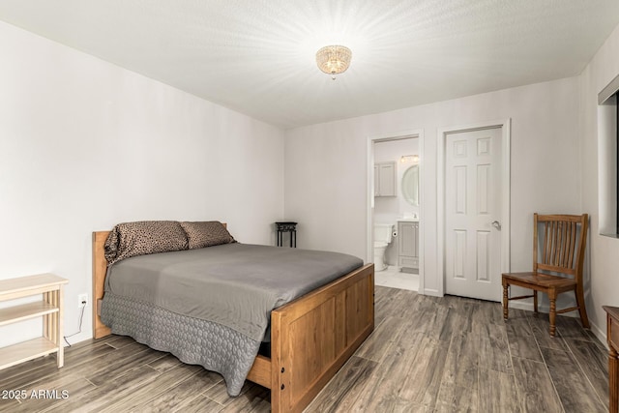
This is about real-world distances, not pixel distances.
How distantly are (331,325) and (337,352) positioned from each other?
0.75 ft

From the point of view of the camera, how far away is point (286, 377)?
1.56 meters

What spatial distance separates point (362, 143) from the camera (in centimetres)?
431

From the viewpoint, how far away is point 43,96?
2.33 metres

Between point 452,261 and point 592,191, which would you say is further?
point 452,261

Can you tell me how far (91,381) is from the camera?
193cm

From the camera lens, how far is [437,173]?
12.3 ft

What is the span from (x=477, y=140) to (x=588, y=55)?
1.21 meters

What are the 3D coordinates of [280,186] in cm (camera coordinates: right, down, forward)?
(-49, -34, 495)

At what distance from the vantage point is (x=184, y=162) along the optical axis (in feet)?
11.2

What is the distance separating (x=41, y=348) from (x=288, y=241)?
3.21 m

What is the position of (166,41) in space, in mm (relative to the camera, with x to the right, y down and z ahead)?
(-1130, -1310, 2369)

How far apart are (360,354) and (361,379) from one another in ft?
1.09

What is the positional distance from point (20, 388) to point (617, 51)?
461 cm

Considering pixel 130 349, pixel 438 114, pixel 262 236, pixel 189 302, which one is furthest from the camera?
pixel 262 236

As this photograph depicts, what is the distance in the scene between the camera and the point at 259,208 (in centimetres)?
450

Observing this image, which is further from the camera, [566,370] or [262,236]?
[262,236]

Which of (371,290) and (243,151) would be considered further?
(243,151)

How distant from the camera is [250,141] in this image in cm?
434

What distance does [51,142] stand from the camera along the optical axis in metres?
2.38

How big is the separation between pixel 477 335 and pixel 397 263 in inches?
111

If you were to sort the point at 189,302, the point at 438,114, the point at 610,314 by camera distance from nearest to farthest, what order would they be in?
the point at 610,314 → the point at 189,302 → the point at 438,114

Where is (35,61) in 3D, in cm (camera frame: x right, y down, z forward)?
(-210, -111, 229)
